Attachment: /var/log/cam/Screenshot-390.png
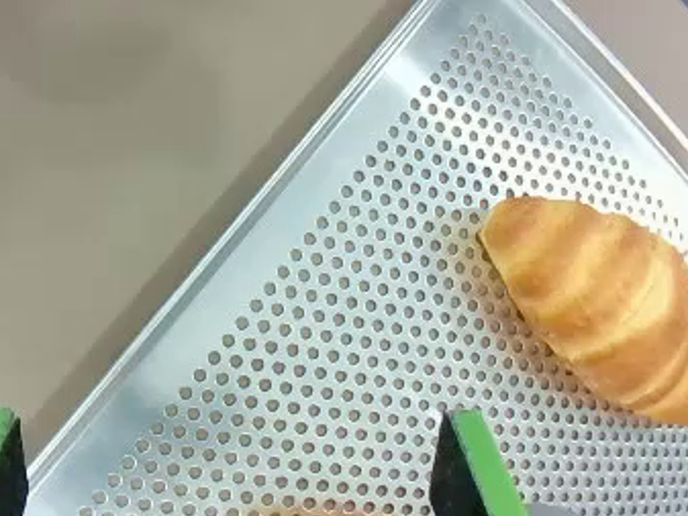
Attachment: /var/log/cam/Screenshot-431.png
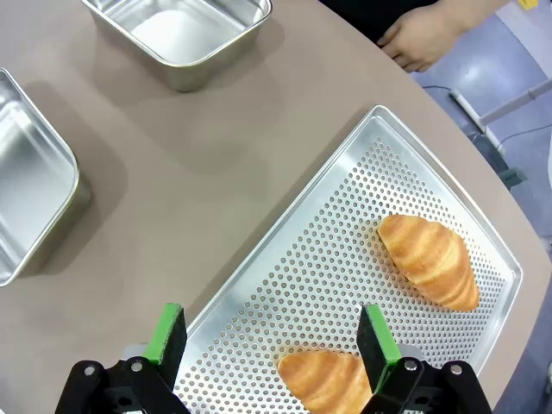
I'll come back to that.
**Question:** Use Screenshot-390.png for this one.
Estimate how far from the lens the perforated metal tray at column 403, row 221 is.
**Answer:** 289 mm

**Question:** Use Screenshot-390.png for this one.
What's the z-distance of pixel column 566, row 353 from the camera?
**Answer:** 285 mm

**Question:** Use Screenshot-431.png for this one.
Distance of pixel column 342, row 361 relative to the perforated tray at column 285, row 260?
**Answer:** 100 mm

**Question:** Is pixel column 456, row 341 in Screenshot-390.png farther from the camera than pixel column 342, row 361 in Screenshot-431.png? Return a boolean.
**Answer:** true

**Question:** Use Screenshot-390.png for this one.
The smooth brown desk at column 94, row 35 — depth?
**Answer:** 254 mm

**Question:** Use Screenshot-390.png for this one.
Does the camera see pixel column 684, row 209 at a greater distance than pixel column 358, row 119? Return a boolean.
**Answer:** true

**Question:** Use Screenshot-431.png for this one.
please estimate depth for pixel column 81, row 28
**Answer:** 258 mm

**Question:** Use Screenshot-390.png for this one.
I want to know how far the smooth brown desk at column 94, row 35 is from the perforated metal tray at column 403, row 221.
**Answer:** 139 mm

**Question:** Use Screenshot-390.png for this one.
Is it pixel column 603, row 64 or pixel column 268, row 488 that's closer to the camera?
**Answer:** pixel column 268, row 488

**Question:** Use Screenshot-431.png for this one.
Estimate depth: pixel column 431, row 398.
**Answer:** 79 mm

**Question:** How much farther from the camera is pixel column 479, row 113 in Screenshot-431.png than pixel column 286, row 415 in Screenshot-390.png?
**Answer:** 1257 mm

